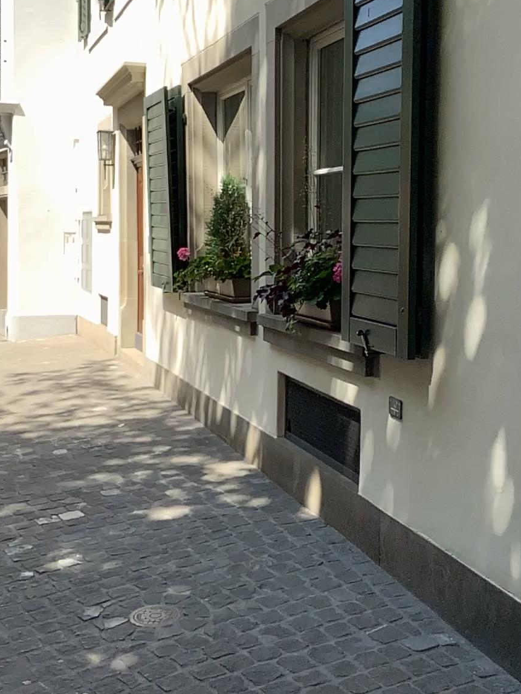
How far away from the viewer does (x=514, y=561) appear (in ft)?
9.88

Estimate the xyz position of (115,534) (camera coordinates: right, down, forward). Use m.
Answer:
(-0.64, 0.83, 4.42)

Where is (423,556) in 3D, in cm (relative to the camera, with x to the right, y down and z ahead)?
(59, 75, 354)

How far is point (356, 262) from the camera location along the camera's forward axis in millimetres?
3805

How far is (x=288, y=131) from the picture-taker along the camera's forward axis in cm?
490

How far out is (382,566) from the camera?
390cm

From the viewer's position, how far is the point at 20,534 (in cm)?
448

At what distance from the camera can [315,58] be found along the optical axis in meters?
4.60

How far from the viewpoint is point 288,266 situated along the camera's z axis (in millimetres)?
4693

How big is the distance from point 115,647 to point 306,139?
2.55 m

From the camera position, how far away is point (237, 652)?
3245mm

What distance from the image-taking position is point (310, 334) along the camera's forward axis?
14.9 feet

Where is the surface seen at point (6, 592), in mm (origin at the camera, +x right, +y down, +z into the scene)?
(-961, 930, 3816)
